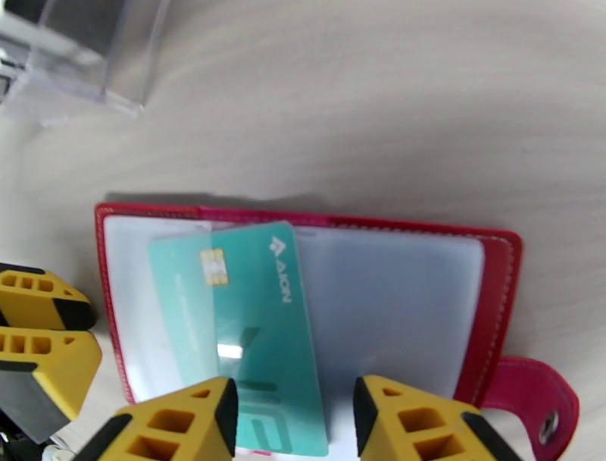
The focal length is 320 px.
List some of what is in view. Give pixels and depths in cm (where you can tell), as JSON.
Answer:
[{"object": "clear rack", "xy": [76, 54]}, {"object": "teal credit card", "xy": [250, 327], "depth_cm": 9.4}]

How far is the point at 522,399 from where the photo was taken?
8.0 cm

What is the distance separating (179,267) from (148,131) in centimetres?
5.4

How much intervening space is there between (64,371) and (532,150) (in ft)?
0.583

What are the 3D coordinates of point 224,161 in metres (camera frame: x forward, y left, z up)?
(0.099, 0.024, 0.024)

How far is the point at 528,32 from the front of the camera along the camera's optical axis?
0.062m

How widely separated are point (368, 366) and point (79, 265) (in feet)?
0.471

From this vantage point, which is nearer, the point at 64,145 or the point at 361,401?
the point at 361,401

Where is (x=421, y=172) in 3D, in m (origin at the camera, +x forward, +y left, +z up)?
(0.082, -0.033, 0.017)

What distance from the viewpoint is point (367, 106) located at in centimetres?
8.4

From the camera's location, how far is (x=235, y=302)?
0.094 m

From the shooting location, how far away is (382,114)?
3.26 inches

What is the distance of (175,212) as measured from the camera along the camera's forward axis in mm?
106

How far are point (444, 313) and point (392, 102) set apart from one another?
62mm

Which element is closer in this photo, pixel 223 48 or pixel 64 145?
pixel 223 48

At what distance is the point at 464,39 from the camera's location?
0.233 ft

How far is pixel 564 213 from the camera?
70 millimetres
